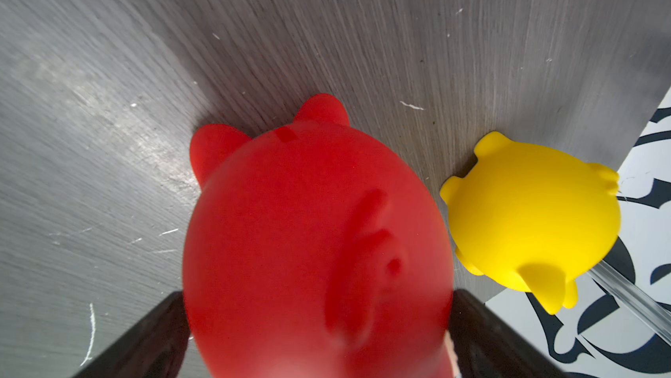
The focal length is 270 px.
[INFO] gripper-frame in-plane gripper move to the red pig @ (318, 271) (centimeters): 0.1 to the right, 3.2 up
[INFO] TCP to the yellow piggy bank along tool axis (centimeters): 8.6
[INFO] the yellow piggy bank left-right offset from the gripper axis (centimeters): 15.3 to the right
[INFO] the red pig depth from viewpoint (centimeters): 6.9
